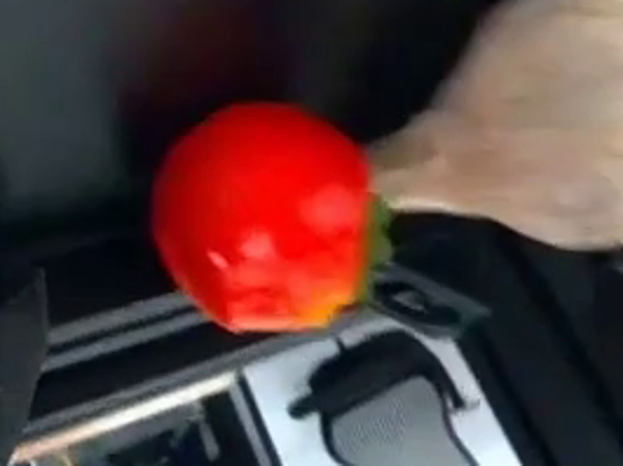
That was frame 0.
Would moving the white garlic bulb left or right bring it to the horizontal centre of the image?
left
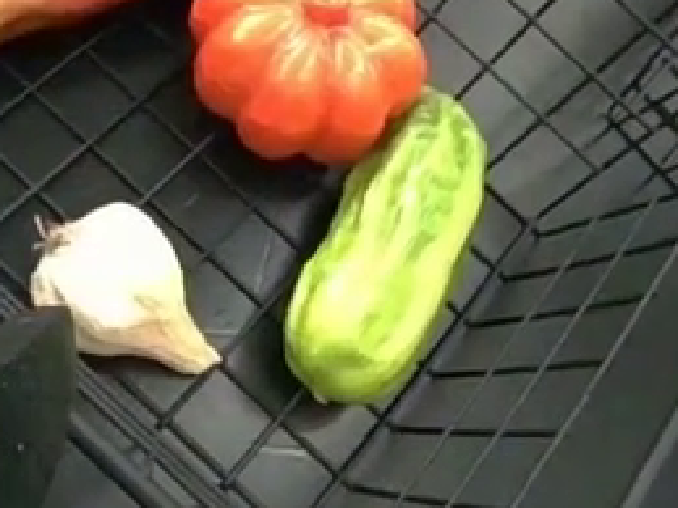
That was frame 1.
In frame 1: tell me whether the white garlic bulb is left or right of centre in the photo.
left
